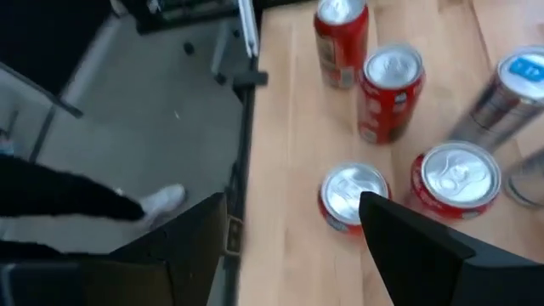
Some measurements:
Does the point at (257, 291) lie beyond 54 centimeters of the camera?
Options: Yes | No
No
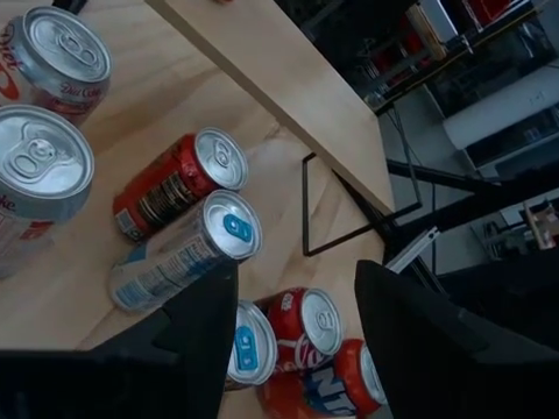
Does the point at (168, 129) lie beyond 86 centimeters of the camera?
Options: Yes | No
No
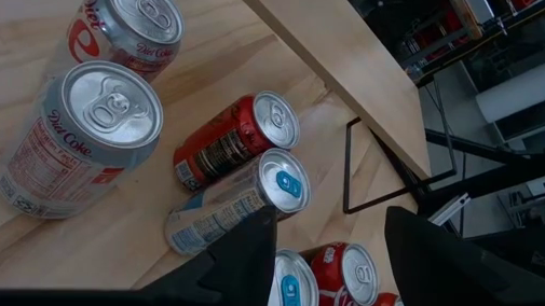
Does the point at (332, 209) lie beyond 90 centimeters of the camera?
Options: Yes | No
No
